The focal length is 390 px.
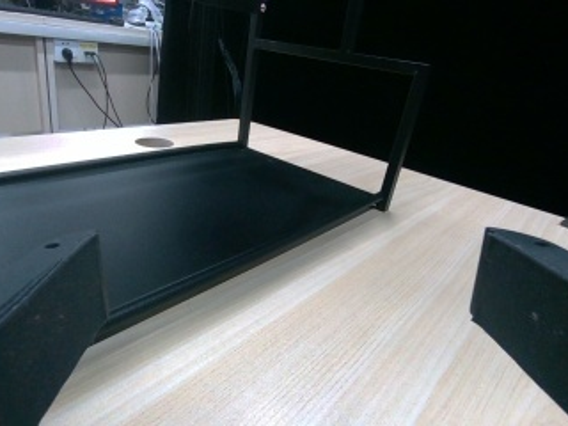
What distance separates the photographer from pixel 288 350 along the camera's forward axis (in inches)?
7.77

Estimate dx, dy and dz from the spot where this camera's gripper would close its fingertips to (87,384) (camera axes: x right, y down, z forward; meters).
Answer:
(-0.085, 0.066, 0.044)

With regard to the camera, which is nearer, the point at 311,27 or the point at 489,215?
the point at 489,215

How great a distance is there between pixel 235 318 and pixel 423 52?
3.640 feet

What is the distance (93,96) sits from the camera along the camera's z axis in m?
1.596

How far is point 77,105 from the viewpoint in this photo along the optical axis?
1.555 metres

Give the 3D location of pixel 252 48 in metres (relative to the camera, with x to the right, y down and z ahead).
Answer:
(-0.035, -0.183, 0.428)

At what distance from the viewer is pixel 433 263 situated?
0.309m

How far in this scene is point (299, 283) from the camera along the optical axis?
0.254 m

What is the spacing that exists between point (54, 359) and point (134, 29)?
1.899 m

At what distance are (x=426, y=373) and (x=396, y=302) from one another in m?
0.059

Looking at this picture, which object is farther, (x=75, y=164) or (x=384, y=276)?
(x=75, y=164)

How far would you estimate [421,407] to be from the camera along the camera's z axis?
18.0 centimetres

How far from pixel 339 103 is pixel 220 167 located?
92.5 cm

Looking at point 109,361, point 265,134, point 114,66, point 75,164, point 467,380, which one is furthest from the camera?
point 114,66

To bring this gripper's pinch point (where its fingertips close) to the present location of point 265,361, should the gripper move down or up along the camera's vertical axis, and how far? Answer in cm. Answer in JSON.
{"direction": "down", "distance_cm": 6.5}

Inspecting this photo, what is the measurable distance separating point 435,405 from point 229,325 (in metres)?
0.106

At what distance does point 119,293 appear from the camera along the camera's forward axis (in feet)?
0.662

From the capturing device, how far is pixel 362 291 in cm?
25.8

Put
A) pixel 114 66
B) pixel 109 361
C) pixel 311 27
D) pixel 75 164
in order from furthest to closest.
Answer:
1. pixel 114 66
2. pixel 311 27
3. pixel 75 164
4. pixel 109 361

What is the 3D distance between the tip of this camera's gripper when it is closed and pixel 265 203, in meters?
0.223

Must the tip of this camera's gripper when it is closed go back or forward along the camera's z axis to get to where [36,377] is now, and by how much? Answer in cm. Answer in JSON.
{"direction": "back", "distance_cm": 5.1}

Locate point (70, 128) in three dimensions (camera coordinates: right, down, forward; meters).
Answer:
(-0.904, -0.356, 1.564)

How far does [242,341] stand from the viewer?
0.648 ft

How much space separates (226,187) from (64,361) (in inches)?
11.39

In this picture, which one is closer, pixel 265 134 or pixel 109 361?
pixel 109 361

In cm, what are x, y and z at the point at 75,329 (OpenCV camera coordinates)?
(-4.3, 2.4, 7.5)
